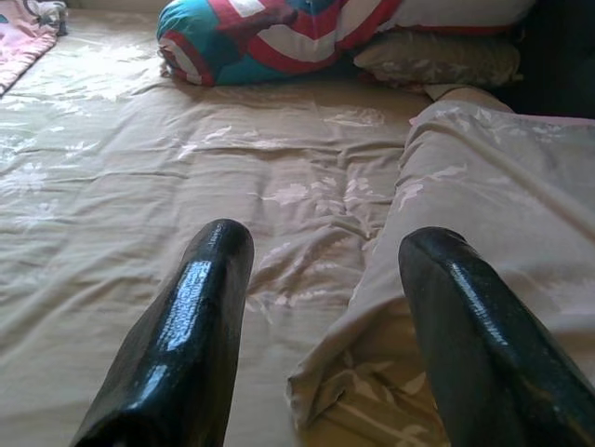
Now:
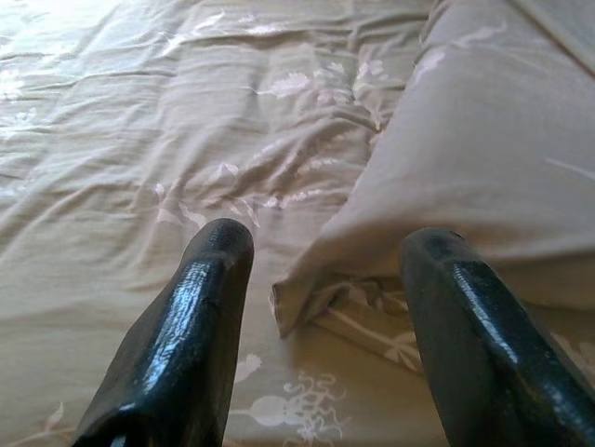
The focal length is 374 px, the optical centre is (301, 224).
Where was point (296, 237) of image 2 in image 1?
[305, 333]
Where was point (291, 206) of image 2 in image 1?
[299, 304]
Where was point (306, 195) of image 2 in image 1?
[312, 294]
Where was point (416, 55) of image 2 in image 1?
[396, 179]
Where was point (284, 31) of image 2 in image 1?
[285, 147]
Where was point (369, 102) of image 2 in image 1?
[359, 213]
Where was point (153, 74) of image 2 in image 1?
[169, 175]
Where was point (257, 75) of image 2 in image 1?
[262, 183]
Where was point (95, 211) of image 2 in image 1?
[118, 303]
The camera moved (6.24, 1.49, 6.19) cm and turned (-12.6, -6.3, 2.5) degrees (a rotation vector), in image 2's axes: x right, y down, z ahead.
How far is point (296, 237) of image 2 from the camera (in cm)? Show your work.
Match in image 1: (305, 333)
Lens distortion: small
With the camera's turn undone = (305, 333) rotated by (12.6, 6.3, -2.5) degrees = (348, 247)
Parallax in x = 348 - 296 = 52 px
Pixels from centre = 348 - 301 = 47 px
Depth = (focal length × move right - pixels from centre × move ahead) / parallax = (374 × 6.24 - 47 × 6.19) / 52 = (2333.76 - 290.93) / 52 = 2042.83 / 52 = 39.3 cm
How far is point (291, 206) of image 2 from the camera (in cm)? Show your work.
Match in image 1: (299, 304)
Lens distortion: small
With the camera's turn undone = (299, 304) rotated by (12.6, 6.3, -2.5) degrees = (342, 220)
Parallax in x = 342 - 291 = 51 px
Pixels from centre = 342 - 301 = 41 px
Depth = (focal length × move right - pixels from centre × move ahead) / parallax = (374 × 6.24 - 41 × 6.19) / 51 = (2333.76 - 253.79) / 51 = 2079.97 / 51 = 40.8 cm
